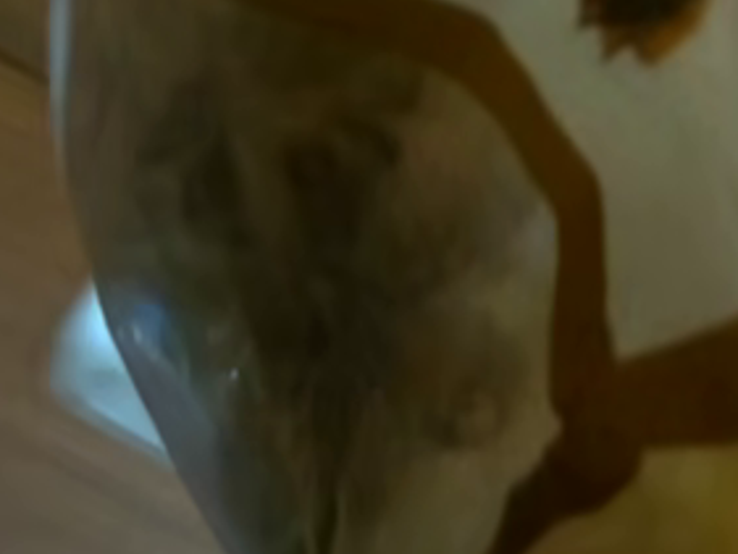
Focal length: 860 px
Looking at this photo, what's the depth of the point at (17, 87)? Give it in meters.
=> 0.428 meters.
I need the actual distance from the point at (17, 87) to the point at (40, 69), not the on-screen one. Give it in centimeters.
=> 1.7 centimeters.
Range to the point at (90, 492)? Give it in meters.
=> 0.354 meters.
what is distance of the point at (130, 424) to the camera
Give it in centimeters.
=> 37.3 centimeters.
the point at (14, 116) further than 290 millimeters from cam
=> Yes.
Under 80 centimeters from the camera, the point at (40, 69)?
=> Yes.
